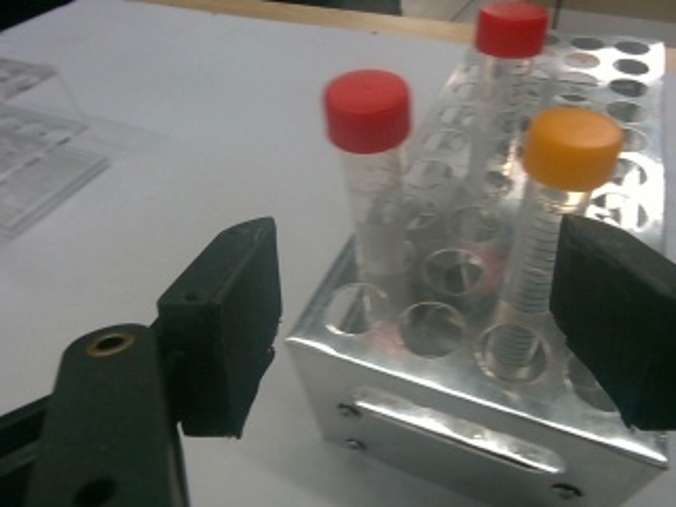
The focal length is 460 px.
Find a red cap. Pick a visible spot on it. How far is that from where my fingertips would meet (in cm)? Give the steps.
Where the fingertips would meet: pixel (420, 280), depth ~ 11.2 cm
Red cap: pixel (366, 94), depth ~ 10.5 cm
Forward = object depth - fingertip depth = 10.5 - 11.2 = -0.7 cm
Right of the fingertips ~ -1.3 cm
Down from the fingertips ~ -4.3 cm
Distance = sqrt(forward**2 + right**2 + down**2) = sqrt((-0.7)**2 + (-1.3)**2 + (-4.3)**2) = 4.5 cm
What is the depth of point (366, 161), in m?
0.111
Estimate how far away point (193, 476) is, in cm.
17.6
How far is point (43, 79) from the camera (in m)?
0.270
